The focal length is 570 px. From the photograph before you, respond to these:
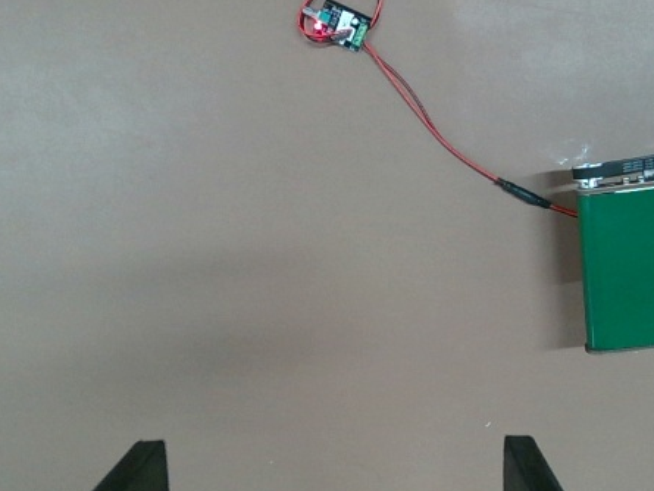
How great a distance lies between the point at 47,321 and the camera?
25.76 inches

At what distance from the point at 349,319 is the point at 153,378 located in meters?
0.230

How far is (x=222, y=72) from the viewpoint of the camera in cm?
57.8

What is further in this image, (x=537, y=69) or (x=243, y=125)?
(x=243, y=125)

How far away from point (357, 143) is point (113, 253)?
11.31 inches

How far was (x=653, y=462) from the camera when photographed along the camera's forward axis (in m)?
0.603

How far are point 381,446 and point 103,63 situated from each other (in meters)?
0.501

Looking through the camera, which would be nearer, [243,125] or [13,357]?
[243,125]

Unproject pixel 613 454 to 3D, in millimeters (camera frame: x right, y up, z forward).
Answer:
(318, -233, 607)

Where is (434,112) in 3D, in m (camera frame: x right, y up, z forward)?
(0.108, 0.133, 0.561)

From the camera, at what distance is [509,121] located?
1.816 ft

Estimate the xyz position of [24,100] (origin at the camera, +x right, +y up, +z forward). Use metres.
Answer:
(-0.311, 0.150, 0.609)

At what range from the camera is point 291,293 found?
615mm

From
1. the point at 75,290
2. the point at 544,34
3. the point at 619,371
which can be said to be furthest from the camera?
the point at 75,290

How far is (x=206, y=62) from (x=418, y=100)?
0.215 meters

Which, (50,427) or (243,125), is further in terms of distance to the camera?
(50,427)

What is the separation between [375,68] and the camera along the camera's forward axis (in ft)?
1.836

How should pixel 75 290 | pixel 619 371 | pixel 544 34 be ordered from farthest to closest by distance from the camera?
pixel 75 290
pixel 619 371
pixel 544 34

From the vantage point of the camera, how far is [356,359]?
0.621 metres

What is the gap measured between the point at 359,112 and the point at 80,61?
28.8cm

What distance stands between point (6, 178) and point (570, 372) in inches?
25.07

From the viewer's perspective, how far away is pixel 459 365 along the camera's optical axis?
609 millimetres

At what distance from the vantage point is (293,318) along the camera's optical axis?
62.0cm
